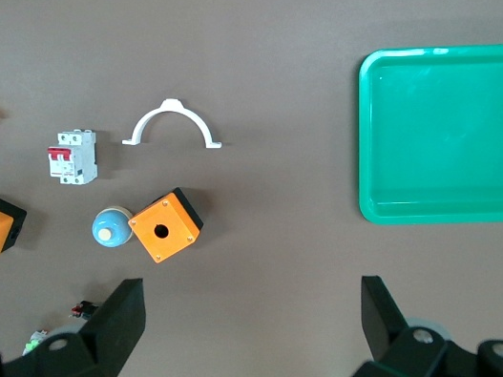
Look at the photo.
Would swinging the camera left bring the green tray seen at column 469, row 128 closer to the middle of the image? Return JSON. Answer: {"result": "no"}
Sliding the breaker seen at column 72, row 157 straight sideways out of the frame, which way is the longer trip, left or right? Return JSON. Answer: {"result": "right"}
